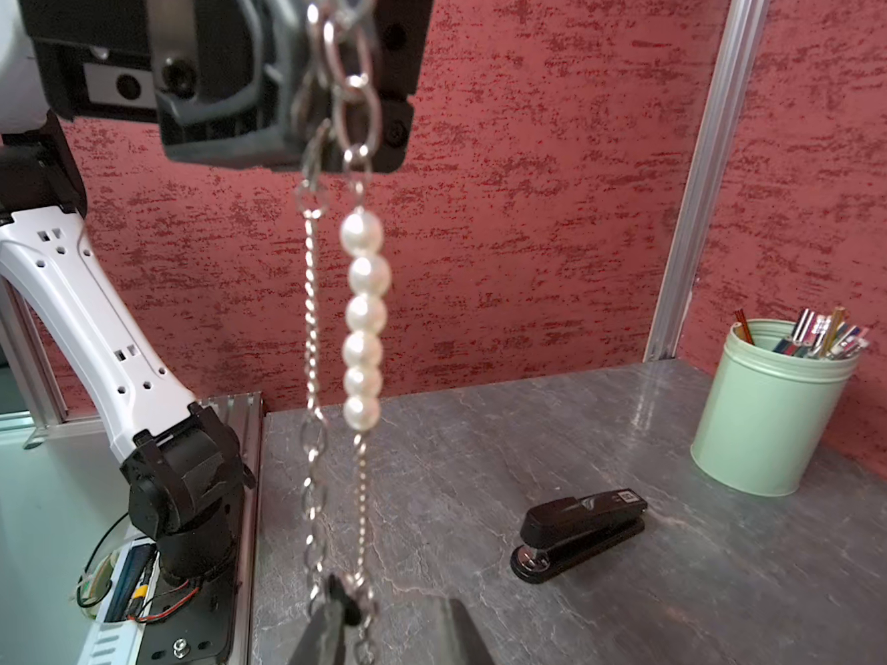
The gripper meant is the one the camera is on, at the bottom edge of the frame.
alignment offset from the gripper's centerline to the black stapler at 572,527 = right 6.6 inches, then down 8.3 inches
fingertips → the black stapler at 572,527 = 14.2 inches
